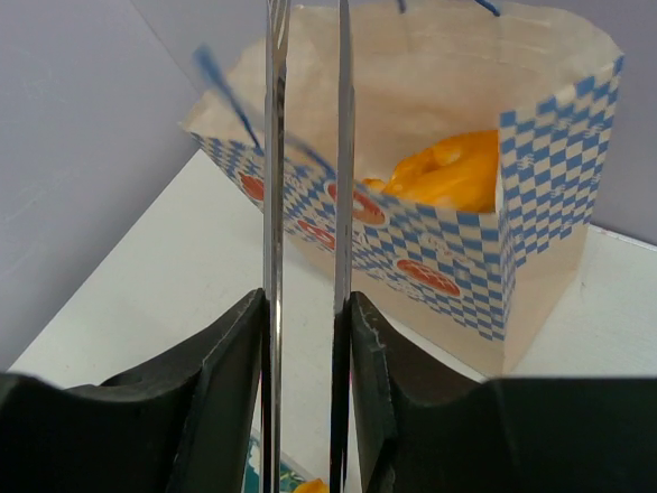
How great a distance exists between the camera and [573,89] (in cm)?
24.8

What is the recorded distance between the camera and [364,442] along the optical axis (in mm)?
94

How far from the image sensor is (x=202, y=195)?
741mm

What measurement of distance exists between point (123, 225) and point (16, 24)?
341 millimetres

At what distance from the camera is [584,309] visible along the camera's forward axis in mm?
449

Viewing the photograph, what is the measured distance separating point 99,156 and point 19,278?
0.233 m

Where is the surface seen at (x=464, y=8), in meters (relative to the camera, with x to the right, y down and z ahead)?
(0.101, -0.176, 0.325)

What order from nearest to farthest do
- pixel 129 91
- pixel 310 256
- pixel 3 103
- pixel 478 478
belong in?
1. pixel 478 478
2. pixel 310 256
3. pixel 3 103
4. pixel 129 91

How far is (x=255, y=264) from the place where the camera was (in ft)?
2.049

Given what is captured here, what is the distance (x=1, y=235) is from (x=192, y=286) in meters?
0.301

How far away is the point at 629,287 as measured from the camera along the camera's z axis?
1.462ft

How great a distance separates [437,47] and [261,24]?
0.936 feet

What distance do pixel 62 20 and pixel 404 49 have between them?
532 mm

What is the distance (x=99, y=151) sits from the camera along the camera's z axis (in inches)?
28.40

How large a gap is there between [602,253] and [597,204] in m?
0.054

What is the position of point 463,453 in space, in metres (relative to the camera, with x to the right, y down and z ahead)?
(0.012, 0.019, 0.039)

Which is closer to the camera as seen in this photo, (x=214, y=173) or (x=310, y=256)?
(x=310, y=256)

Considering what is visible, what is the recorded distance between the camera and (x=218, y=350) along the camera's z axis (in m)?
0.093

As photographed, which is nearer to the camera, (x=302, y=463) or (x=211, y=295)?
(x=302, y=463)

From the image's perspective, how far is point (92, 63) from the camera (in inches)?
26.29

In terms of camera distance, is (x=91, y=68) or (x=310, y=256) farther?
(x=91, y=68)

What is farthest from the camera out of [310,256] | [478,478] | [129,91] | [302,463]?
[129,91]

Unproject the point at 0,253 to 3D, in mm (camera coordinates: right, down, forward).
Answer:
(-499, 11, 657)
